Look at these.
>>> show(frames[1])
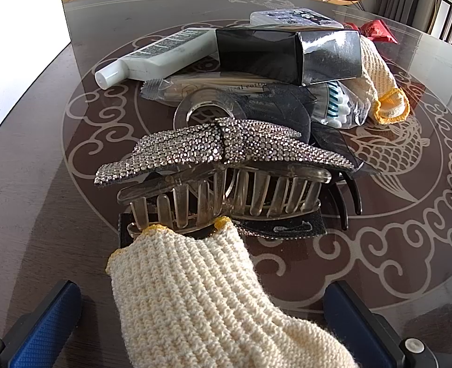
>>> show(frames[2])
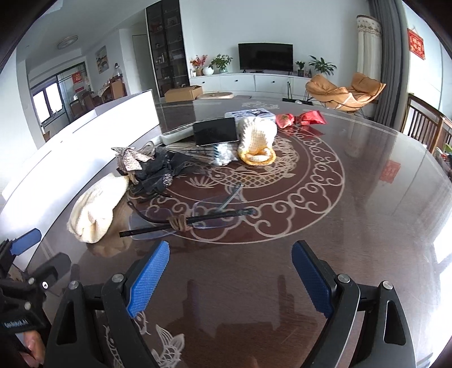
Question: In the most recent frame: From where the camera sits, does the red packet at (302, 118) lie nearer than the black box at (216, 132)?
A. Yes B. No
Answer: B

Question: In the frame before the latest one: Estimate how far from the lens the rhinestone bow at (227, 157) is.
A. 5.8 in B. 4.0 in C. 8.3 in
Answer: B

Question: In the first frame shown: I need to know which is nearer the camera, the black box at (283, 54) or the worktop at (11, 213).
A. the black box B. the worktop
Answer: B

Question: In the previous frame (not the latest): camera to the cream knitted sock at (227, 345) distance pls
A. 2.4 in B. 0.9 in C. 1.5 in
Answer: A

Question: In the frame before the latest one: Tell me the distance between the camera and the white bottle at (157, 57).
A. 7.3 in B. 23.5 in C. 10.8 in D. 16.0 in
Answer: A

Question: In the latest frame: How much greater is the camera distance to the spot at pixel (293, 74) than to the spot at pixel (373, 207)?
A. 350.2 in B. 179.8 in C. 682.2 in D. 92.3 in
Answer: D

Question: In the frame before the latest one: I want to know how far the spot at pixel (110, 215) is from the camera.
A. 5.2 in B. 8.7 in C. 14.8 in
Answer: A

